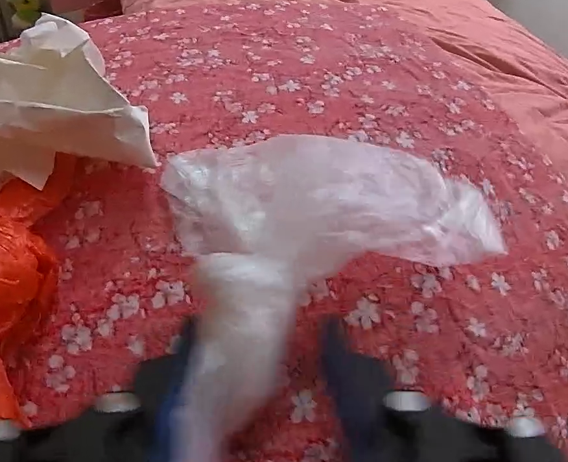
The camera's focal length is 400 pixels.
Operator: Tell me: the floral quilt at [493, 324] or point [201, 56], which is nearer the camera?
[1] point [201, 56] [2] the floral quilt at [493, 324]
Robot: 2
